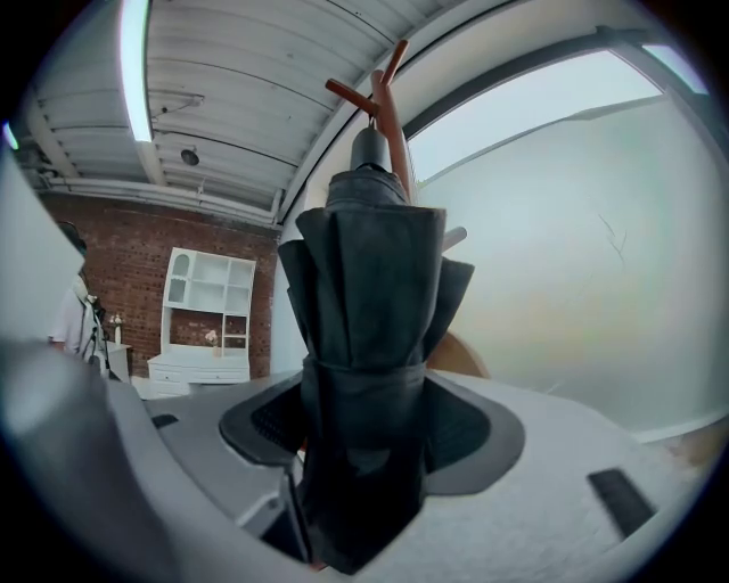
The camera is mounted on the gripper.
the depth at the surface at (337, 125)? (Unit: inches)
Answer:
40.7 inches.
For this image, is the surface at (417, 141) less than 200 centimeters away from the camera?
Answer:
Yes.
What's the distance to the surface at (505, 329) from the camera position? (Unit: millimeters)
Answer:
528 millimeters.
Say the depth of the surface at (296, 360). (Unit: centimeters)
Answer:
124.8 centimeters.
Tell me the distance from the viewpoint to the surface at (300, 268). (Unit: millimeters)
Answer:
69 millimeters.
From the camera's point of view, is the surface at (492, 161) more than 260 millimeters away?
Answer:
Yes.
